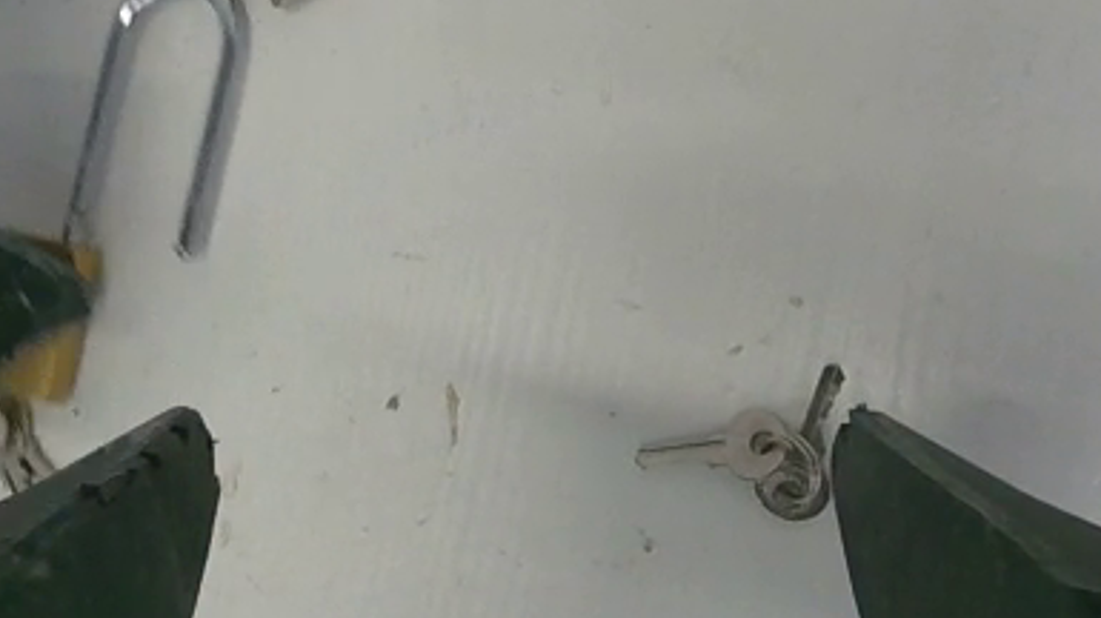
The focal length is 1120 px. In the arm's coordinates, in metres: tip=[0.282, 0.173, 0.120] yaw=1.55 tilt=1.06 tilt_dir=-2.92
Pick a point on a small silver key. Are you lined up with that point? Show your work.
Small silver key: pixel (750, 447)
Spot straight below the gripper: (712, 444)
Gap right in the image ≈ 0.008 m
Gap up in the image ≈ -0.001 m
Image right, in the arm's axes = (cos(yaw), sin(yaw)) = (cos(1.55), sin(1.55)) = (0.021, 1.000)
Image up, in the arm's axes = (-sin(yaw), cos(yaw)) = (-1.000, 0.021)
Move = gap right × image right + gap up × image up = 0.008 × (0.021, 1.000) + (-0.001) × (-1.000, 0.021) = (0.001, 0.008) m
Target = tip + move = (0.282, 0.173) + (0.001, 0.008) = (0.283, 0.181) m
Distance to move = √(0.001² + 0.008²) = 0.008 m
Lined up (within 0.02 m)? 0.008 < 0.02, so yes
